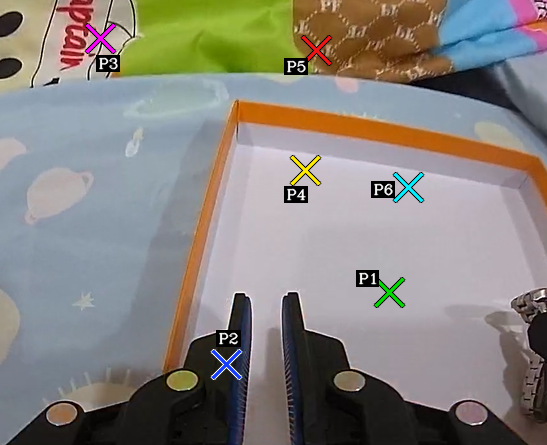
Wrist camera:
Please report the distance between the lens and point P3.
By my estimate, point P3 is 269 mm from the camera.
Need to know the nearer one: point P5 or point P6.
Of point P5 and point P6, the camera is closer to point P6.
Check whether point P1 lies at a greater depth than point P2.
Yes
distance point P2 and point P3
Straight-line distance, point P2 to point P3: 285 mm.
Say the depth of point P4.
Measured from the camera, point P4 is 226 mm away.
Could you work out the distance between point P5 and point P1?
The Euclidean distance from point P5 to point P1 measures 216 mm.
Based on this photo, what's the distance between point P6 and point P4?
The 3D distance between point P6 and point P4 comes to 63 mm.
